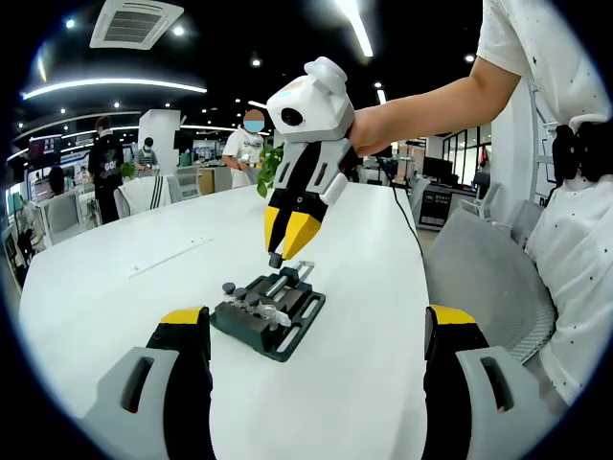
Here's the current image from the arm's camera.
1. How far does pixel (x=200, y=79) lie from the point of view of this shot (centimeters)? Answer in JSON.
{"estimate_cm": 314.2}
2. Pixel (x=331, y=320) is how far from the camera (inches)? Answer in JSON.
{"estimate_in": 11.3}
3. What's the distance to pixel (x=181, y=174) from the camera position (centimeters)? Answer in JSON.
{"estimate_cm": 264.6}
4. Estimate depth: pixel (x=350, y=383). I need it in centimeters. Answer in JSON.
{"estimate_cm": 17.8}
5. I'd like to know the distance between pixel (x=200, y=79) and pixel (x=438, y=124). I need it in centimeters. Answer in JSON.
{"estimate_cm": 503.1}
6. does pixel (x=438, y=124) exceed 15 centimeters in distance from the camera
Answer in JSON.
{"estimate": true}
